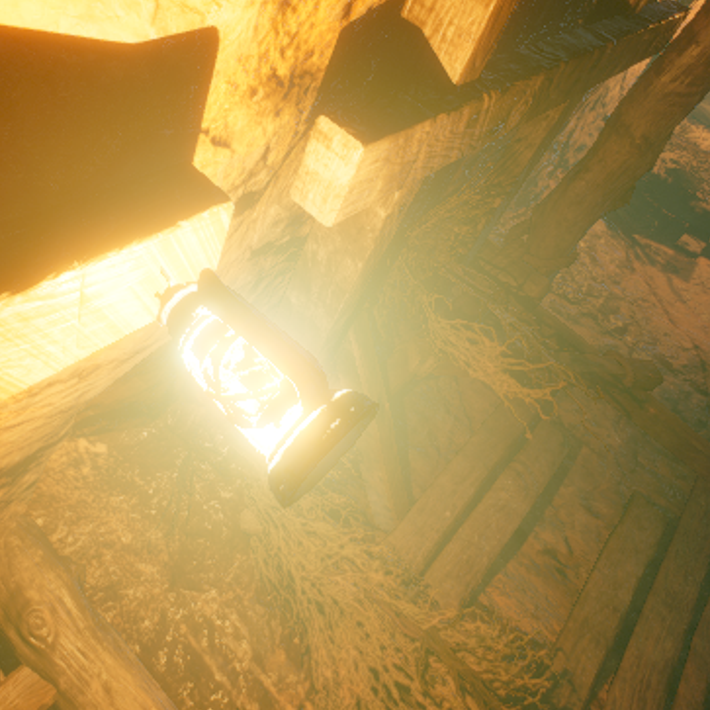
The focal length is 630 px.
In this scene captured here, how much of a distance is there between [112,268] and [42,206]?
47 cm

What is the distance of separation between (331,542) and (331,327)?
1007 mm

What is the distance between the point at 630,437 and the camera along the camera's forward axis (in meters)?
5.28

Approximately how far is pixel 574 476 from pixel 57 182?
172 inches

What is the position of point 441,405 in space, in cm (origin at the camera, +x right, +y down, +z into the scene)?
(62, 34, 499)

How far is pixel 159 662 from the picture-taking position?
116 inches

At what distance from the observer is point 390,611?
2.98 meters

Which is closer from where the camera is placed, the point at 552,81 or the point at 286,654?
the point at 552,81

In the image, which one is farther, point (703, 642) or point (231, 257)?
point (703, 642)

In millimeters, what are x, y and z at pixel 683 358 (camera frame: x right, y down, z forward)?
(2936, -33, 6197)

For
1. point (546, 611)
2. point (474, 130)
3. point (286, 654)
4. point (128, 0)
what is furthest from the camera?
point (546, 611)

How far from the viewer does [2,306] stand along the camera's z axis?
90 cm

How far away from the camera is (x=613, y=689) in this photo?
3.68 m

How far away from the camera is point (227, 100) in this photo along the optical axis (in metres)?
1.56

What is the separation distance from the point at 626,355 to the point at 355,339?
140 inches

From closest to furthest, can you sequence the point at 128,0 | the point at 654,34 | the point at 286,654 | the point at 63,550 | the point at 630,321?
the point at 128,0 → the point at 63,550 → the point at 286,654 → the point at 654,34 → the point at 630,321

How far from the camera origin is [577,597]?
13.1 ft

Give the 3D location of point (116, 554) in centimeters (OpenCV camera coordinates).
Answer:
(-116, 93, 302)

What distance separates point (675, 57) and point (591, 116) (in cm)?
283

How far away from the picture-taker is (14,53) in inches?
40.1

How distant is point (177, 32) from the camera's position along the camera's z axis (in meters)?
1.22

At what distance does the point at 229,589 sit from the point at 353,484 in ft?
4.31

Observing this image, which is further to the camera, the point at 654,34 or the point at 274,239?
the point at 654,34
